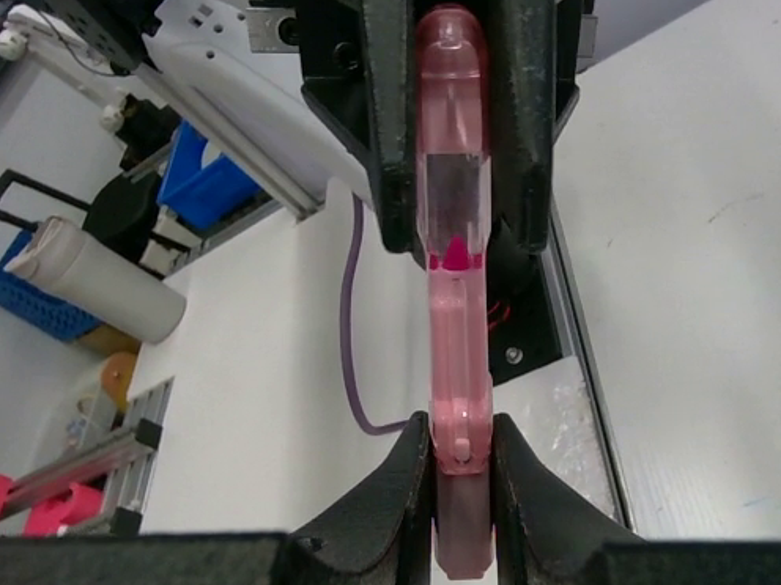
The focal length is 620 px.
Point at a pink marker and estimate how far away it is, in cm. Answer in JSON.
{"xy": [454, 167], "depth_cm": 9.6}
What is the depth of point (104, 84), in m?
1.289
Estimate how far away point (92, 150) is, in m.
2.746
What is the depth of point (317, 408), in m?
0.594
